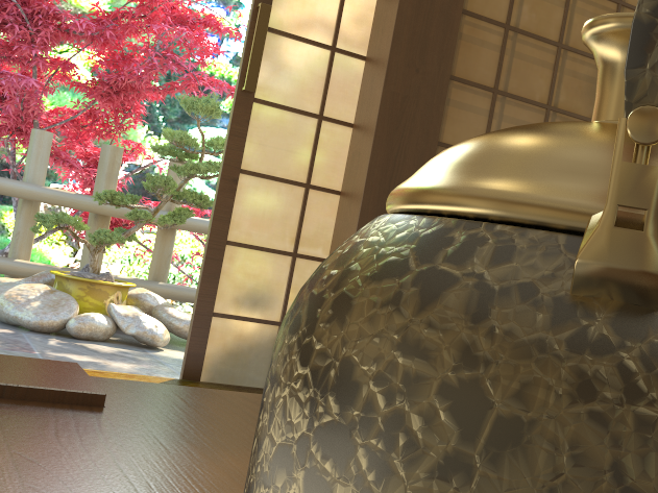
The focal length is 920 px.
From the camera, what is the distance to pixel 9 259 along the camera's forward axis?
5.32 metres

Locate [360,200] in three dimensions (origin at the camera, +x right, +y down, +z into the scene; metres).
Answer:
(0.11, -0.16, 3.18)

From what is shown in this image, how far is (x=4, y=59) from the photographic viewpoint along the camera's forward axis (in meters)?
5.72

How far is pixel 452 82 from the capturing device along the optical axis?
11.1 feet

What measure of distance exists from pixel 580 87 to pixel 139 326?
2.36 meters

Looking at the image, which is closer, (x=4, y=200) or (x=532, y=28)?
(x=532, y=28)

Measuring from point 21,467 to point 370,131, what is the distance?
9.12 feet

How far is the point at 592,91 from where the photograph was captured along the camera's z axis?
3655 mm

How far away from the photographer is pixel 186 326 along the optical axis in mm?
4868

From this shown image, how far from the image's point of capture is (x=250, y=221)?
3.23 m

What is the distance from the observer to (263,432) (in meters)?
0.22

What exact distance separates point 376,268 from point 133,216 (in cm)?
484

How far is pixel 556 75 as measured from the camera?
3.57 m

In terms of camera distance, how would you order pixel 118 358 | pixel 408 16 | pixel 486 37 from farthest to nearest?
pixel 118 358 → pixel 486 37 → pixel 408 16

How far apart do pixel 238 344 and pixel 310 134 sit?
78 cm

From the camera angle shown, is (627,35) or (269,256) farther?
(269,256)

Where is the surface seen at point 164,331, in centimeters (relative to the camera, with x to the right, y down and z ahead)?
(-80, 42, 459)

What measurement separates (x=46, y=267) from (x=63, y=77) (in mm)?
1674

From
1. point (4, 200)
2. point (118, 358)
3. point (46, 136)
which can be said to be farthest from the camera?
point (4, 200)

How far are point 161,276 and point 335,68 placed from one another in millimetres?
2750

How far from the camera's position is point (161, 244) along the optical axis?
572cm

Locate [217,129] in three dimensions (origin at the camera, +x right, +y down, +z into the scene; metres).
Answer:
(-1.12, -1.18, 9.48)

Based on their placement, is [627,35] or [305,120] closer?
[627,35]
